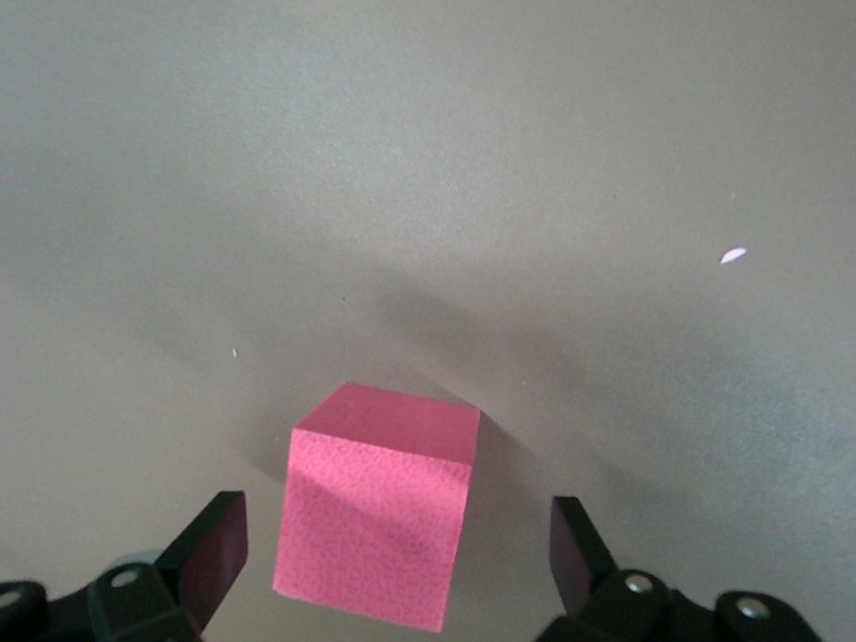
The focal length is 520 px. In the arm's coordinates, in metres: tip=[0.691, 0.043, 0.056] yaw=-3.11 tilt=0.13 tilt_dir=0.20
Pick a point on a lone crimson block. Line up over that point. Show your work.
Lone crimson block: pixel (381, 514)
Where the gripper would land: (401, 518)
Error right in the image ≈ -0.007 m
Error up in the image ≈ 0.001 m
Image right, in the arm's axes = (cos(yaw), sin(yaw)) = (cos(-3.11), sin(-3.11)) = (-1.000, -0.032)
Image up, in the arm's axes = (-sin(yaw), cos(yaw)) = (0.032, -1.000)
Move = error right · image right + error up · image up = -0.007 · (-1.000, -0.032) + 0.001 · (0.032, -1.000) = (0.007, -0.001) m
Goal = tip + move = (0.691, 0.043) + (0.007, -0.001) = (0.698, 0.042) m
Length of the move = √(0.007² + (-0.001)²) = 0.007 m
Lined up before moving (within 0.02 m)? 0.007 < 0.02, so yes
